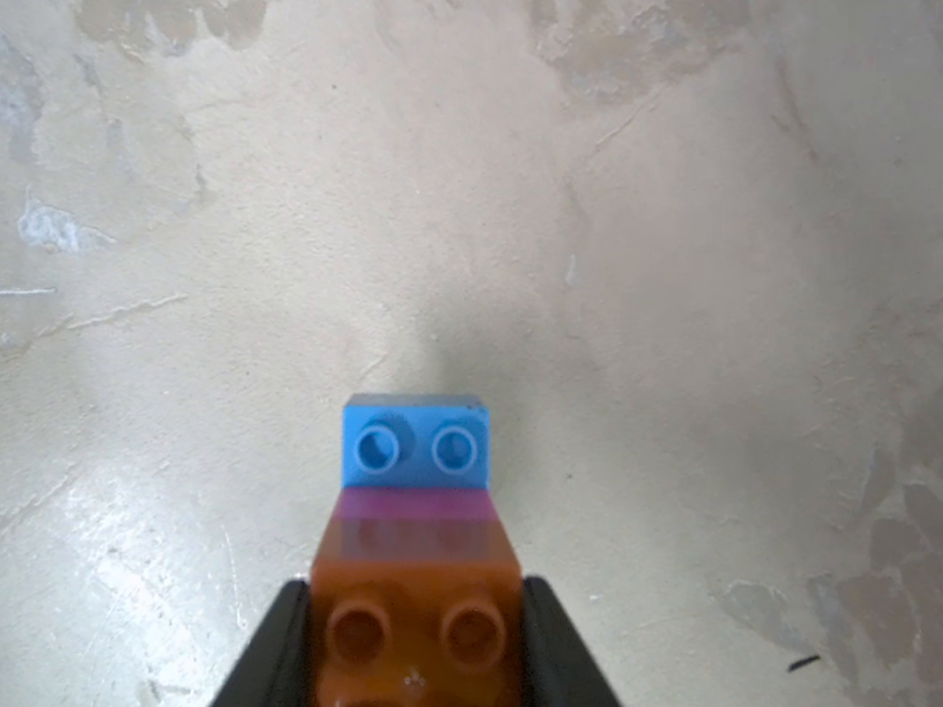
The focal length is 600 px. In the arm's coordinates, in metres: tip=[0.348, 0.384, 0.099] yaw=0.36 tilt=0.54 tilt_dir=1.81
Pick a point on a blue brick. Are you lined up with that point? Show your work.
Blue brick: at (416, 441)
Going straight down, the gripper lands at: (419, 623)
Error right in the picture ~ 0.001 m
Error up in the picture ~ 0.023 m
Picture right, in the arm's axes = (cos(yaw), sin(yaw)) = (cos(0.36), sin(0.36)) = (0.936, 0.352)
Picture up, in the arm's axes = (-sin(yaw), cos(yaw)) = (-0.352, 0.936)
Move = error right * picture right + error up * picture up = 0.001 * (0.936, 0.352) + 0.023 * (-0.352, 0.936) = (-0.007, 0.022) m
New position = tip + move = (0.348, 0.384) + (-0.007, 0.022) = (0.341, 0.406) m
Distance to move = sqrt((-0.007)**2 + 0.022**2) = 0.023 m
Lined up (within 0.02 m)? 0.023 >= 0.02, so no
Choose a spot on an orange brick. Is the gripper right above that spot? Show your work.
Orange brick: at (416, 566)
Going straight down, the gripper lands at: (419, 623)
Error right in the picture ~ -0.002 m
Error up in the picture ~ 0.012 m
Picture right, in the arm's axes = (cos(yaw), sin(yaw)) = (cos(0.36), sin(0.36)) = (0.936, 0.352)
Picture up, in the arm's axes = (-sin(yaw), cos(yaw)) = (-0.352, 0.936)
Move = error right * picture right + error up * picture up = -0.002 * (0.936, 0.352) + 0.012 * (-0.352, 0.936) = (-0.006, 0.011) m
New position = tip + move = (0.348, 0.384) + (-0.006, 0.011) = (0.342, 0.395) m
Distance to move = sqrt((-0.006)**2 + 0.011**2) = 0.013 m
Lined up (within 0.02 m)? 0.013 < 0.02, so yes
